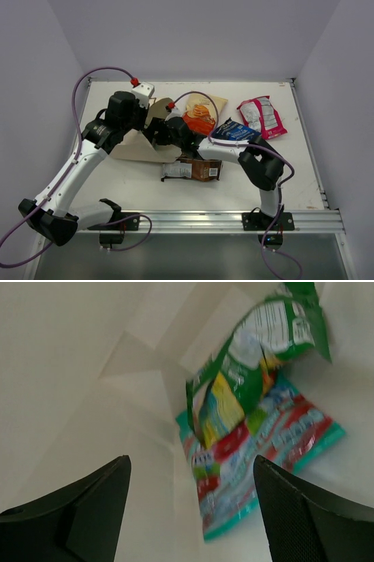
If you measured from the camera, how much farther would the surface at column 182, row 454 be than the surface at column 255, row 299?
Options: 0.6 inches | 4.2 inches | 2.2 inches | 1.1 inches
2.2 inches
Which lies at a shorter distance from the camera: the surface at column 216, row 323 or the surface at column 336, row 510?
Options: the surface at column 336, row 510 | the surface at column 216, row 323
the surface at column 336, row 510
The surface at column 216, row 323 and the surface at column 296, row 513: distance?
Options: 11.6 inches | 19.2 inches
11.6 inches
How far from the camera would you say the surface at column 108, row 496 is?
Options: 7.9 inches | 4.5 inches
4.5 inches
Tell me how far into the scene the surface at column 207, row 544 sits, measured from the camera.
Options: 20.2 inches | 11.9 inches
11.9 inches
